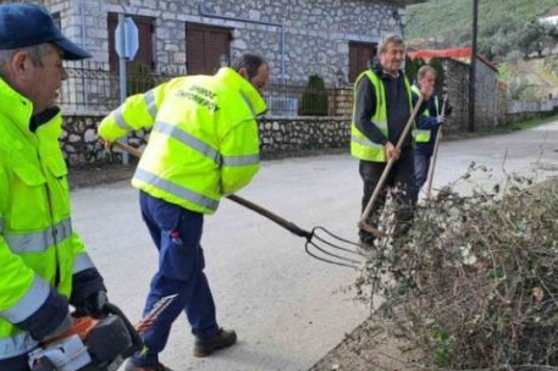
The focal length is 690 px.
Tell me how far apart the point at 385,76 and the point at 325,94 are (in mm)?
13104

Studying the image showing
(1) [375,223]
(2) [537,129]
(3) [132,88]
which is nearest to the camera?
(1) [375,223]

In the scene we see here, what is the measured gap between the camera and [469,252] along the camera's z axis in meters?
3.34

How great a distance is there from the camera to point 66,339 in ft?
6.85

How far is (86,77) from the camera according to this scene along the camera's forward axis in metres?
14.8

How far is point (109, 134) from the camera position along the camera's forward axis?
14.2 feet

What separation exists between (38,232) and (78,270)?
17.6 inches

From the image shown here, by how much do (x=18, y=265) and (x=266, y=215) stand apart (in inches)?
98.2

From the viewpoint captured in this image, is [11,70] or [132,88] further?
[132,88]

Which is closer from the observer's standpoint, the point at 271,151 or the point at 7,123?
the point at 7,123

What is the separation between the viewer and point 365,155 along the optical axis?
6.11 m

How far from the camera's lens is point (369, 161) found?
6.17 m

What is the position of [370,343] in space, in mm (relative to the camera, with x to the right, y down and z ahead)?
(577, 997, 4282)

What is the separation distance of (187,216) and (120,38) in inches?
390

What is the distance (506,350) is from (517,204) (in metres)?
0.92

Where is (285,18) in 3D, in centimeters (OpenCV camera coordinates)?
(20, -490, 2064)

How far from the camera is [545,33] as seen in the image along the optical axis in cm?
7554

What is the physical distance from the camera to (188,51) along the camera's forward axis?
19.1 meters

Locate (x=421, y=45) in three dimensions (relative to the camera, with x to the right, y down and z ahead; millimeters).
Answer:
(11284, -11032, 54281)

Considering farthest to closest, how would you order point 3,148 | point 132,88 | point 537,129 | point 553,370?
1. point 537,129
2. point 132,88
3. point 553,370
4. point 3,148

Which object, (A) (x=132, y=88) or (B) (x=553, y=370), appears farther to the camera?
(A) (x=132, y=88)

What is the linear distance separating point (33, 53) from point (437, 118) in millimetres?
6442

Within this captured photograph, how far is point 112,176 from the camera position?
12868 millimetres
